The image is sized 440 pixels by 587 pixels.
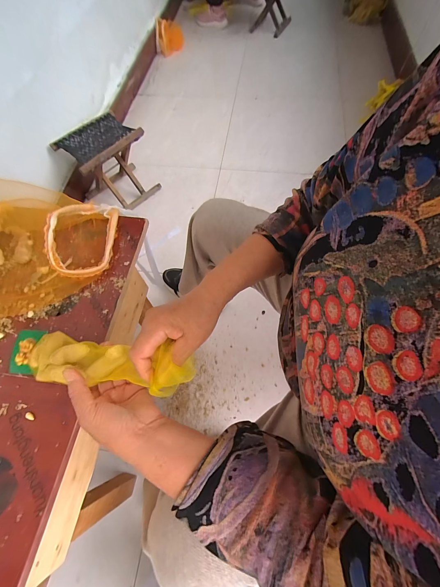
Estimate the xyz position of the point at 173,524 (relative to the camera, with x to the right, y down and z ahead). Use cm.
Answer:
(-4.8, 24.0, 25.9)

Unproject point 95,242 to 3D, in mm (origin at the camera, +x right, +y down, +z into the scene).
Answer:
(-232, -95, 467)

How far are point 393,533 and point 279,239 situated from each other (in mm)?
273

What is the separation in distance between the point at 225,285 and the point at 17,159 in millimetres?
1254

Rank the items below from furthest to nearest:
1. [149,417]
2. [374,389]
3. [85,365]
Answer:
[85,365], [149,417], [374,389]

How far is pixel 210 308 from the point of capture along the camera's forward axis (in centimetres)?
29.0

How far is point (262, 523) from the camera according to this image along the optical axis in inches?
8.74

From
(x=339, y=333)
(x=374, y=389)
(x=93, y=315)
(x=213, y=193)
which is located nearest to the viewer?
(x=374, y=389)

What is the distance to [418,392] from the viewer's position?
0.159 metres

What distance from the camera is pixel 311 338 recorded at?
9.32 inches

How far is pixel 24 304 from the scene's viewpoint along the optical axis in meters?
0.416

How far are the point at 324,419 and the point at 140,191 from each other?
47.42 inches

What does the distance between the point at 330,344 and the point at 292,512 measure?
15.8 cm

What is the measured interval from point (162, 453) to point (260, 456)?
10.4 cm

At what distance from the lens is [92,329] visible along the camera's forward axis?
39.1cm

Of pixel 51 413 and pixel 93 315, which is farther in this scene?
pixel 93 315

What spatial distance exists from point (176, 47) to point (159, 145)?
1267mm

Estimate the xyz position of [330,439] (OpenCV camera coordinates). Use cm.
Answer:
(8.9, 11.7, 20.0)

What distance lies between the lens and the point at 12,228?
1.567ft

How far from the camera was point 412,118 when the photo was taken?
0.182 metres

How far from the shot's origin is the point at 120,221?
1.583 feet

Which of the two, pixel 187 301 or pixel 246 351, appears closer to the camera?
pixel 187 301

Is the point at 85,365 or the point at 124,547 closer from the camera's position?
the point at 85,365
